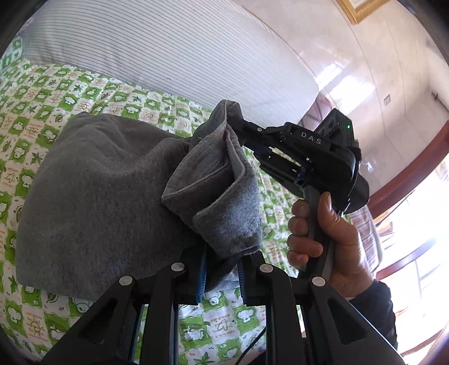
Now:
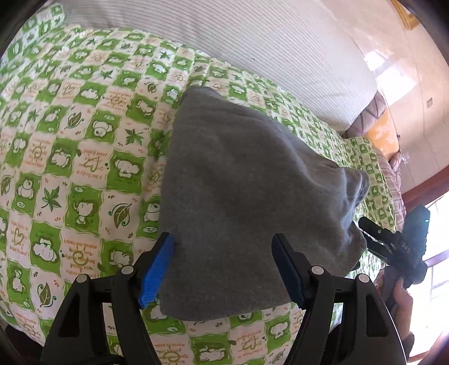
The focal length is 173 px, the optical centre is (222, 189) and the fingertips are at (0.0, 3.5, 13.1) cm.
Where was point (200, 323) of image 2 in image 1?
[50, 302]
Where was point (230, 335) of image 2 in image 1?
[70, 322]
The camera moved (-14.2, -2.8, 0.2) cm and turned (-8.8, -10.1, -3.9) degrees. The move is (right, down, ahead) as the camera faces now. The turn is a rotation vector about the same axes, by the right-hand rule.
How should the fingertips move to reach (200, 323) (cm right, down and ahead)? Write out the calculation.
In image 1: (50, 302)
Lens distortion: too large to triangulate
Estimated depth ≈ 11.4 cm
Right of the camera ≈ -1.9 cm
Down from the camera ≈ 11.5 cm
From the fingertips = (right, down, depth) − fingertips = (-1.9, 11.5, 11.4) − (0.0, 3.5, 13.1) = (-1.9, 8.0, -1.7) cm
Between the fingers? no
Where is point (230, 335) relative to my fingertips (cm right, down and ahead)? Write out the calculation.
In image 1: (70, 322)
Lens distortion: too large to triangulate
Estimated depth ≈ 11.3 cm
Right of the camera ≈ 0.7 cm
Down from the camera ≈ 13.1 cm
From the fingertips = (right, down, depth) − fingertips = (0.7, 13.1, 11.3) − (0.0, 3.5, 13.1) = (0.7, 9.6, -1.8) cm
Between the fingers? no
